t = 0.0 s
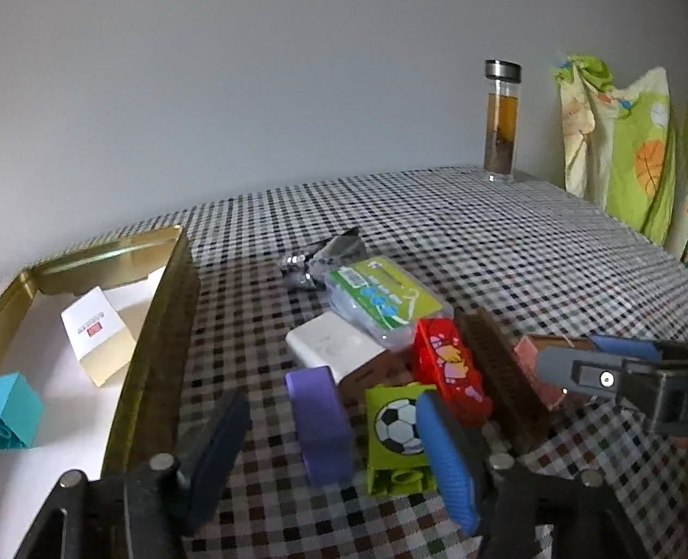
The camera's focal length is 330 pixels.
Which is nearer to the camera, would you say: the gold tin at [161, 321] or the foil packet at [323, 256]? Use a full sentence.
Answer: Of the gold tin at [161, 321] and the foil packet at [323, 256], nearest the camera position is the gold tin.
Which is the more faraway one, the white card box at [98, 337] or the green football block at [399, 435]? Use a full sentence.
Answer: Between the green football block at [399, 435] and the white card box at [98, 337], the one that lies farther from the camera is the white card box.
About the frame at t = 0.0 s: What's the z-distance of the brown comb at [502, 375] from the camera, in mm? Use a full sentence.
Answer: The brown comb at [502, 375] is at a depth of 152 mm.
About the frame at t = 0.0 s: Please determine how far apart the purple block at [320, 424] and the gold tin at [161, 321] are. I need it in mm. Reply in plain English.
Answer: Straight-line distance, the purple block at [320, 424] to the gold tin at [161, 321]: 112 mm.
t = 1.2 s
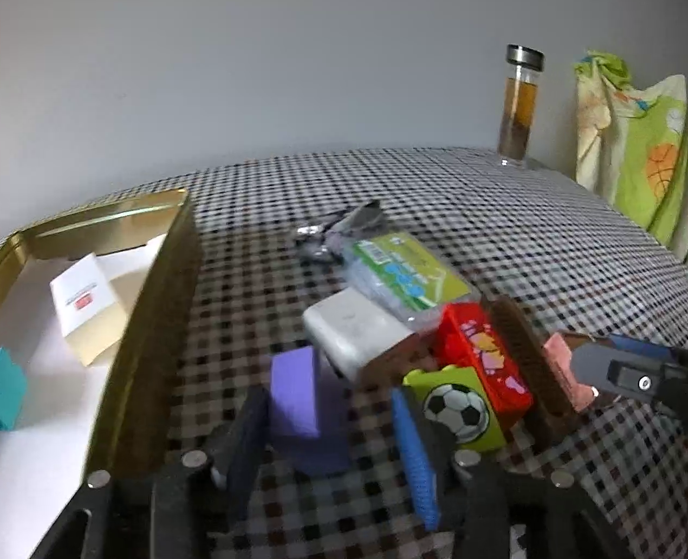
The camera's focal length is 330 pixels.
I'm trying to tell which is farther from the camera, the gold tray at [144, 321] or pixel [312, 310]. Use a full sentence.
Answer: Comparing how far the gold tray at [144, 321] and pixel [312, 310] are from the camera, the farther is pixel [312, 310].
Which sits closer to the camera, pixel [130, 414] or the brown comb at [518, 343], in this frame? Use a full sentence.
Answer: In this photo, of pixel [130, 414] and the brown comb at [518, 343], the one closer to the camera is pixel [130, 414].
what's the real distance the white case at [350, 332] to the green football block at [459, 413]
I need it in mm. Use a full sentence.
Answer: The distance from the white case at [350, 332] to the green football block at [459, 413] is 64 mm.
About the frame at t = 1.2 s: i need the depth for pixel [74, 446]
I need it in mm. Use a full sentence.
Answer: Relative to the camera, pixel [74, 446] sits at a depth of 103 mm.
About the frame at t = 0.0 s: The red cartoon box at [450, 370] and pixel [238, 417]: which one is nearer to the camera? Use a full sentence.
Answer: Depth-wise, of the red cartoon box at [450, 370] and pixel [238, 417], the nearer is pixel [238, 417].
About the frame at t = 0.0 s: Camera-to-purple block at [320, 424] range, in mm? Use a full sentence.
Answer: The estimated depth of the purple block at [320, 424] from the camera is 109 mm.
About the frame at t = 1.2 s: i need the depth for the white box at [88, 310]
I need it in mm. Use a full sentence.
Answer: The white box at [88, 310] appears at a camera distance of 141 mm.
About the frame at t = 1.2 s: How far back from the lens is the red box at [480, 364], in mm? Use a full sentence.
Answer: The scene depth at the red box at [480, 364] is 125 mm.
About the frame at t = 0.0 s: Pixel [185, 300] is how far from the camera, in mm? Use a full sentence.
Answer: The depth of pixel [185, 300] is 212 mm.
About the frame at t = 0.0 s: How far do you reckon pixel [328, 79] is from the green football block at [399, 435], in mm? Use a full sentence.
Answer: The estimated distance from the green football block at [399, 435] to pixel [328, 79] is 481 mm.
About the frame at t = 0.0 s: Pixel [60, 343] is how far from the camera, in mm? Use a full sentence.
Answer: Pixel [60, 343] is at a depth of 189 mm.
